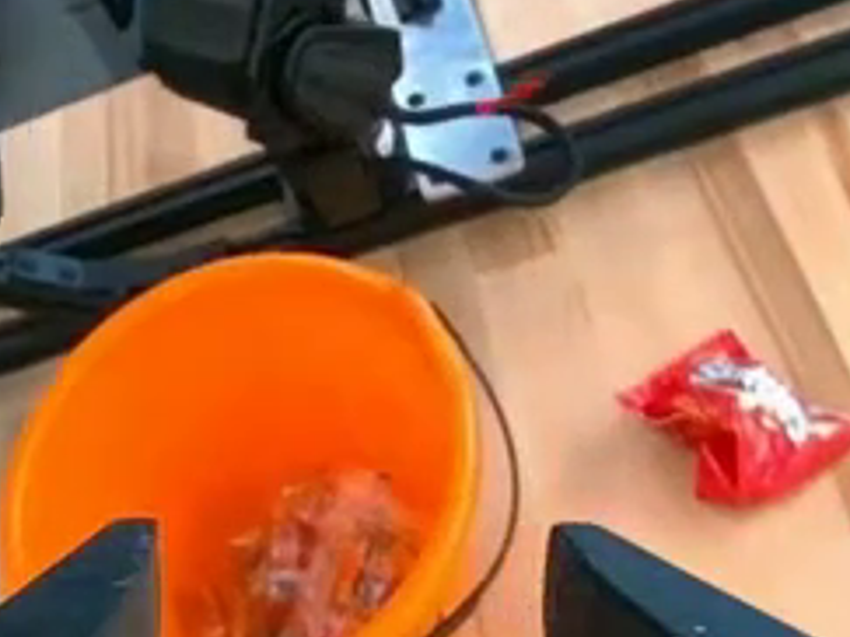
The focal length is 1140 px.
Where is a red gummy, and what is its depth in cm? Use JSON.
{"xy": [764, 439], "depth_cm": 42.4}
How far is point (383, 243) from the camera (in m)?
0.564
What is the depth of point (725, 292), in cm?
48.5
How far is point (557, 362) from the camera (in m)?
0.499
